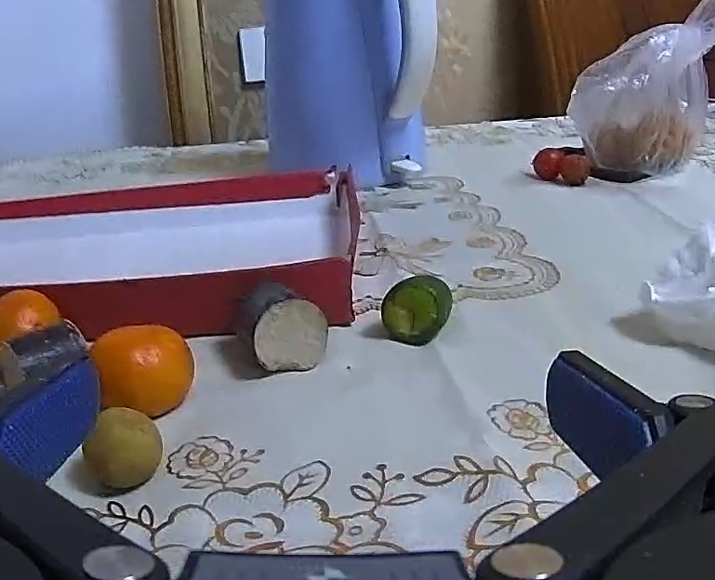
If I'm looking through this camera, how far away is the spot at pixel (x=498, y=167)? 623 mm
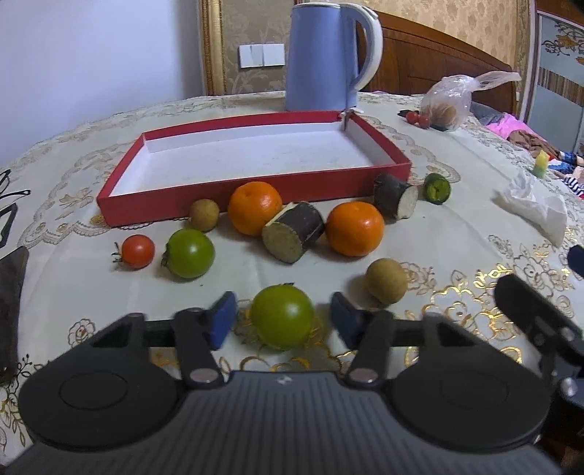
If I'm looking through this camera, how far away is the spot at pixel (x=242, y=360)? 138 mm
